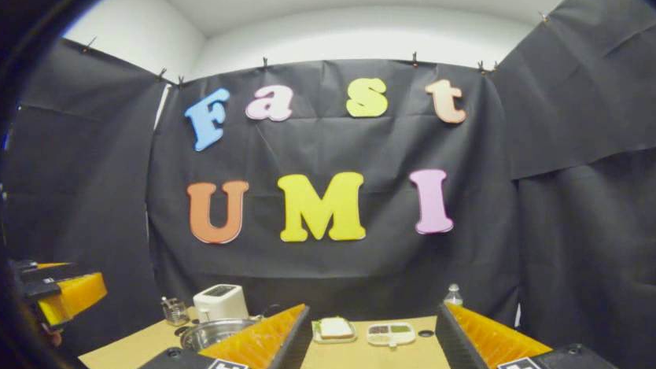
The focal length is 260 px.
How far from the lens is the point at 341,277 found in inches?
38.62

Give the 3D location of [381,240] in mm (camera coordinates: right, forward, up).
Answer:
(220, 1006, -261)

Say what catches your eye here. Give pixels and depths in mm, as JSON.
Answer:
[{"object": "pot", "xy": [211, 332], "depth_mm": 474}, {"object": "divided dish", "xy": [390, 332], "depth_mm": 688}, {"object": "sandwich plate", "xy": [335, 329], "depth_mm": 717}]

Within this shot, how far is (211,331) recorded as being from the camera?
47.6cm

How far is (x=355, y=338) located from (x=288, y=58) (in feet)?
6.002

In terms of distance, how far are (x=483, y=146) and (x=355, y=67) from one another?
820 millimetres

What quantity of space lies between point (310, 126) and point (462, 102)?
79.7 cm

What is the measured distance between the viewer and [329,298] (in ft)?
3.172

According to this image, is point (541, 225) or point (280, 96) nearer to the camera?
point (541, 225)

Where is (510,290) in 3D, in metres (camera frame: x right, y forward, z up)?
(0.825, 0.840, -0.541)

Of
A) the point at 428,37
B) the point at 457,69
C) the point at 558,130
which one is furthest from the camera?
the point at 428,37

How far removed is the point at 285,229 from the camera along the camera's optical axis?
41.82 inches

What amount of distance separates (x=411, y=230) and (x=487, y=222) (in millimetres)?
358

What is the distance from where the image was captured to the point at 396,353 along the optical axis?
0.555m

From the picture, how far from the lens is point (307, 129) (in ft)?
3.833

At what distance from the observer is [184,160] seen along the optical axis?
112.4 cm

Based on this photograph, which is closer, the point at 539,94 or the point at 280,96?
the point at 539,94

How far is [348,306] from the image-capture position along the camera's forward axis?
0.954 meters
